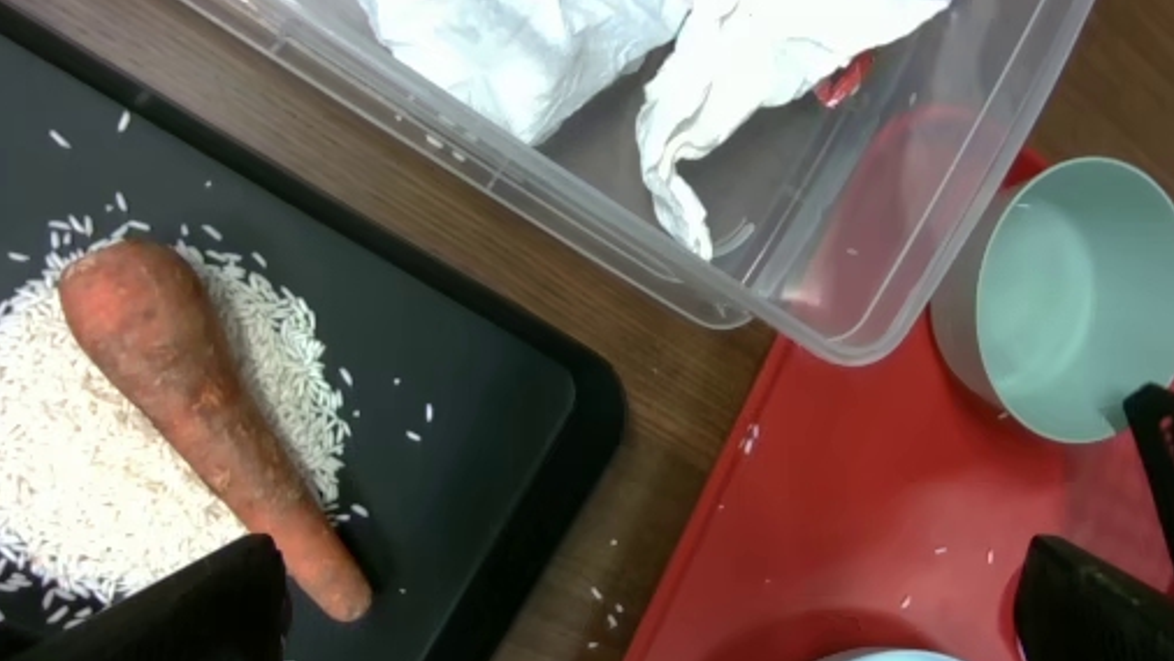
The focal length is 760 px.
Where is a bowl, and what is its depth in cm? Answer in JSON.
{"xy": [1066, 295], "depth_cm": 36.3}
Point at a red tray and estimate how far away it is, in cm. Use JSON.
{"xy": [880, 495], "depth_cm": 34.1}
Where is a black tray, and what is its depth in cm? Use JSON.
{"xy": [474, 492], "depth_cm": 28.8}
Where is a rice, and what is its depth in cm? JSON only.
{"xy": [96, 511], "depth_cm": 24.7}
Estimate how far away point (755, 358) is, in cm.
32.1
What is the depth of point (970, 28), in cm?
27.8
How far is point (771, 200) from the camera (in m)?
0.31
